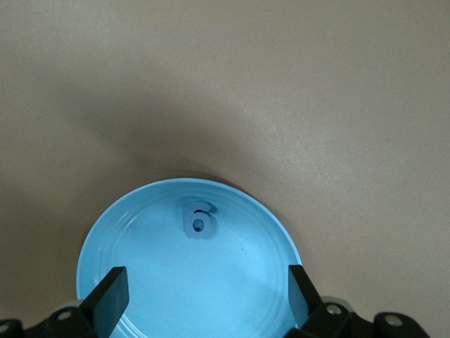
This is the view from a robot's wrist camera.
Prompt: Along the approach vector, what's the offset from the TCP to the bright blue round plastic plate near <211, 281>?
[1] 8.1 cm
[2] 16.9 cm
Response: 1

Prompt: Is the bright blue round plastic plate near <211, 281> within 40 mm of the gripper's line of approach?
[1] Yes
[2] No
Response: 2

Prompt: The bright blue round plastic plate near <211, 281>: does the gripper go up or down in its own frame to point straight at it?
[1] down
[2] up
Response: 1

